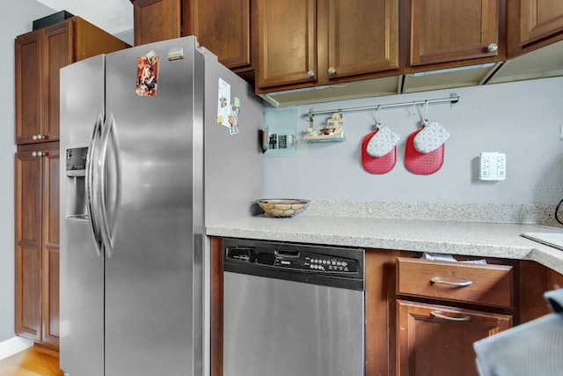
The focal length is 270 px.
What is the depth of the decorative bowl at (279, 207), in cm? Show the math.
Edges: (256, 203), (309, 203)
Real size ≈ 28.7 cm
Size in pixels = 309 − 256 = 53 px
Depth = focal length × real size ÷ size in pixels = 270 × 28.7 ÷ 53 = 146.2 cm
